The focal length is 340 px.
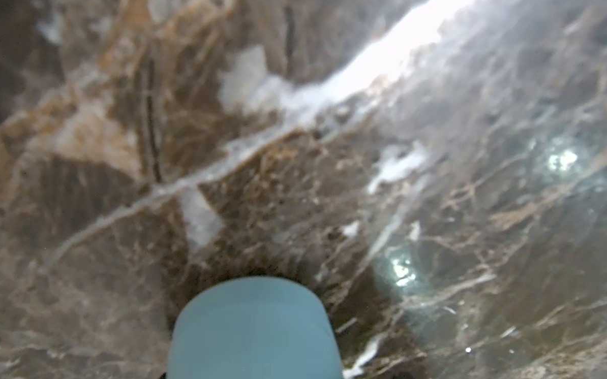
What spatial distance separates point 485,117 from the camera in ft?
0.22

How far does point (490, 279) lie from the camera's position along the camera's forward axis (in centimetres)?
9.5

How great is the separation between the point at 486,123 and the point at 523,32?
0.01 meters

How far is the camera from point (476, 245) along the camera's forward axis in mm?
87

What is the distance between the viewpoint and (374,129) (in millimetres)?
66

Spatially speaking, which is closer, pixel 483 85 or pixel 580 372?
pixel 483 85

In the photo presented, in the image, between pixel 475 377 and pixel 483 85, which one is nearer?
pixel 483 85

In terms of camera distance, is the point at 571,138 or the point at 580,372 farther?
the point at 580,372

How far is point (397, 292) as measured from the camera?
0.304 ft

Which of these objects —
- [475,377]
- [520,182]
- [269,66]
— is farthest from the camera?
[475,377]

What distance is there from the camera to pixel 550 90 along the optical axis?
66 mm

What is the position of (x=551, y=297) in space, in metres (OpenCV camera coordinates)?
(0.073, 0.030, 0.104)

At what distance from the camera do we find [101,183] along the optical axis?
6.3 centimetres

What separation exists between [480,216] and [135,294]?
0.08 m

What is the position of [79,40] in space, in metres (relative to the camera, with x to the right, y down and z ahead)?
(-0.034, -0.021, 0.050)

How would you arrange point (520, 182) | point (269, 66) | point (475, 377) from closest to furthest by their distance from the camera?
point (269, 66), point (520, 182), point (475, 377)

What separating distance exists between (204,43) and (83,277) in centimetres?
5.7

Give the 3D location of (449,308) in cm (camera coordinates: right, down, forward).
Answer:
(4.2, 3.2, 10.0)

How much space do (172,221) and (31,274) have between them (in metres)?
0.04

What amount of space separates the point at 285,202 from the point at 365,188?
0.02 meters

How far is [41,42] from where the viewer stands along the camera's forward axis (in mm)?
50

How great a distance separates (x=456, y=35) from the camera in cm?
5.8

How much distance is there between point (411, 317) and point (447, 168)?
0.05 m
